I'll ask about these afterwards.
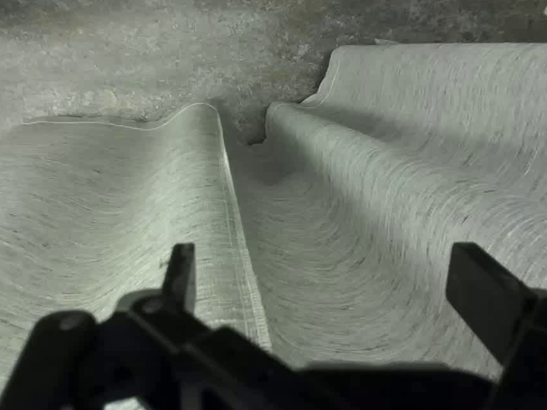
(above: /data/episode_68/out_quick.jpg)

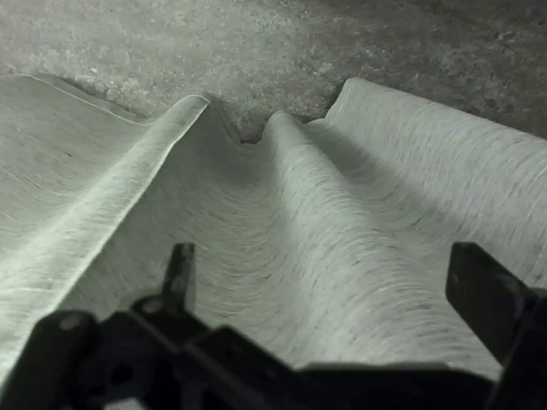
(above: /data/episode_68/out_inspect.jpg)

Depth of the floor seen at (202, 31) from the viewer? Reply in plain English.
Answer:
From the viewpoint of this photo, the floor seen at (202, 31) is 3.9 ft away.
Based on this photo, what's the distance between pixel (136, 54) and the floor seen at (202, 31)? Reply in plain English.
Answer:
The estimated distance from the floor seen at (202, 31) to pixel (136, 54) is 0.6 ft.
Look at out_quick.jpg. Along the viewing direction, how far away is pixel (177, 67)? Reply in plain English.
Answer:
The estimated depth of pixel (177, 67) from the camera is 4.0 ft.
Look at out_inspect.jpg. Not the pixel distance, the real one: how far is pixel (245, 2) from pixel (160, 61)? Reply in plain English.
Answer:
Measured point to point, pixel (245, 2) and pixel (160, 61) are 0.9 ft apart.
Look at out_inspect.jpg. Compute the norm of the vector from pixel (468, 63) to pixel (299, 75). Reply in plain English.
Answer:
Pixel (468, 63) and pixel (299, 75) are 1.4 ft apart.
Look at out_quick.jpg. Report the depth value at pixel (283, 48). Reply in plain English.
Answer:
From the look of it, pixel (283, 48) is 4.1 ft from the camera.
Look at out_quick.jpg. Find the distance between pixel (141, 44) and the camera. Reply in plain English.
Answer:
The camera sees pixel (141, 44) at a depth of 3.9 ft.
